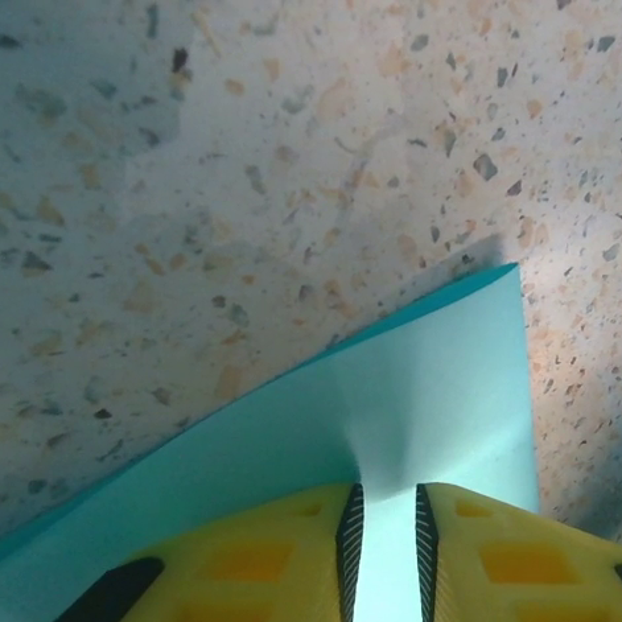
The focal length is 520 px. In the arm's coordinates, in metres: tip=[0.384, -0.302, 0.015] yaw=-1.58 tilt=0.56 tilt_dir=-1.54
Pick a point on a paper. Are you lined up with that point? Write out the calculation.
Paper: pixel (420, 399)
Where the gripper would land: (377, 493)
Gap right in the image ≈ 0.009 m
Gap up in the image ≈ 0.018 m
Image right, in the arm's axes = (cos(yaw), sin(yaw)) = (cos(-1.58), sin(-1.58)) = (-0.009, -1.000)
Image up, in the arm's axes = (-sin(yaw), cos(yaw)) = (1.000, -0.009)
Move = gap right * image right + gap up * image up = 0.009 * (-0.009, -1.000) + 0.018 * (1.000, -0.009) = (0.018, -0.009) m
New position = tip + move = (0.384, -0.302) + (0.018, -0.009) = (0.402, -0.311) m
Distance to move = sqrt(0.018^2 + (-0.009)^2) = 0.02012 m
Lined up (within 0.02 m)? 0.02012 >= 0.02, so no
